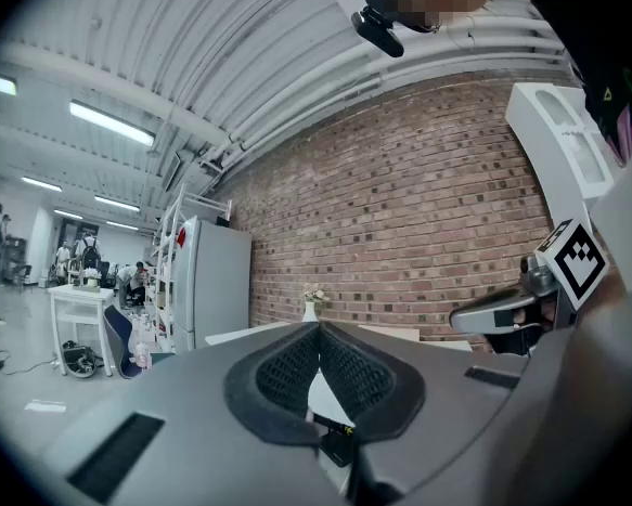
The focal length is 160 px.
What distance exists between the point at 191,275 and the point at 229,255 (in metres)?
0.36

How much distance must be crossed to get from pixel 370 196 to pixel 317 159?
0.64m

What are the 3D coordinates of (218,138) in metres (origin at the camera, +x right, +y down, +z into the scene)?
(-1.277, -1.475, 1.655)

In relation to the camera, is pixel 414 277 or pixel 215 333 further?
pixel 215 333

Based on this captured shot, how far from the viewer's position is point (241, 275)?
1.41 metres

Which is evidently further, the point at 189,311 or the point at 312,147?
the point at 312,147

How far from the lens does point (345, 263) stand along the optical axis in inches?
41.49

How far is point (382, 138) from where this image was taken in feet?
3.26

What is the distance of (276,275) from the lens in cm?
138.2

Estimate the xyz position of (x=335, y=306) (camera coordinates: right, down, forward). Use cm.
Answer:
(12.7, 35.1, 105.3)

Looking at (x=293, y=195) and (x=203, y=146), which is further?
(x=203, y=146)

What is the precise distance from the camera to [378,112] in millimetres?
1022

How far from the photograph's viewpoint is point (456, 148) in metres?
0.71

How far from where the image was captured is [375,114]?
1.04 meters

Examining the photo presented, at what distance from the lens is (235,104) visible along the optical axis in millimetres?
1369

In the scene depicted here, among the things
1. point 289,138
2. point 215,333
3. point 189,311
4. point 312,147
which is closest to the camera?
point 189,311

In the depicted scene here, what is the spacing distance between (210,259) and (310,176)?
1.08 metres

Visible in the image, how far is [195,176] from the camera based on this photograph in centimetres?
211.8

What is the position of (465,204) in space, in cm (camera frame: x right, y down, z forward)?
(82.0, -25.5, 68.6)

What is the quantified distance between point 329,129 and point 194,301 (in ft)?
6.04

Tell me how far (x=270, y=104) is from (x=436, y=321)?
2.08 m

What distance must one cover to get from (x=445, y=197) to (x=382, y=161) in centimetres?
48.0

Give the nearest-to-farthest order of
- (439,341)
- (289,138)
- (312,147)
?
(439,341) → (312,147) → (289,138)
